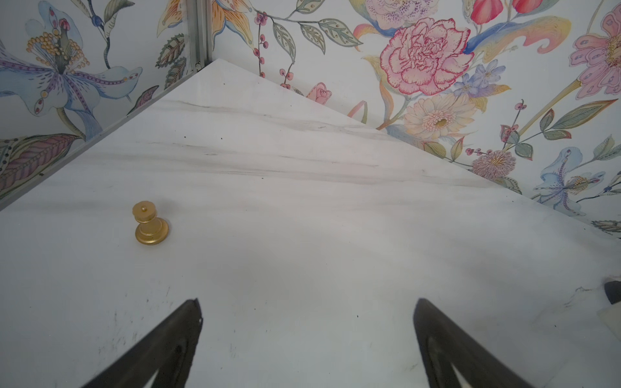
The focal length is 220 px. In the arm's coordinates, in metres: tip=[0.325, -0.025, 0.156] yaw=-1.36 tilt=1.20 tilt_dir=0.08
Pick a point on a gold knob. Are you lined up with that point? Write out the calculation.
Gold knob: at (151, 223)
Where the gripper would land, going straight down: (259, 352)
Offset right in the picture: about -0.123 m
Offset up in the picture: about 0.093 m
Picture right, in the arm's axes = (cos(yaw), sin(yaw)) = (cos(-1.36), sin(-1.36)) = (0.209, -0.978)
Picture up, in the arm's axes = (-sin(yaw), cos(yaw)) = (0.978, 0.209)
Move = offset right * picture right + offset up * picture up = -0.123 * (0.209, -0.978) + 0.093 * (0.978, 0.209) = (0.065, 0.140) m
Goal = tip + move = (0.325, -0.025) + (0.065, 0.140) = (0.390, 0.115) m
Distance to move = sqrt(0.065^2 + 0.140^2) = 0.154 m
Lined up (within 0.02 m)? 0.154 >= 0.02, so no
